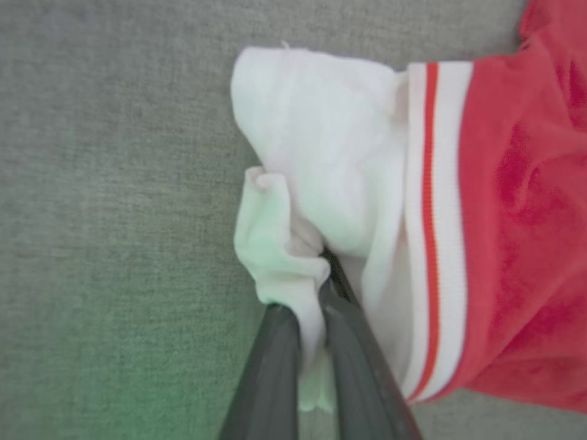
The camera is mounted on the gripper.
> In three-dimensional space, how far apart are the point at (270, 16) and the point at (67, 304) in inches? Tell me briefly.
Close to 3.8 in.
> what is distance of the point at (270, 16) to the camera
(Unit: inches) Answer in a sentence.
The point at (270, 16) sits about 3.3 in away.
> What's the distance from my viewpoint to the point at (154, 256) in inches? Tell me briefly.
Looks like 3.2 in.
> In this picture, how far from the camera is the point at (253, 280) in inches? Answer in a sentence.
I'd say 3.3 in.
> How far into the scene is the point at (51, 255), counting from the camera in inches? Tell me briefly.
3.1 in from the camera.
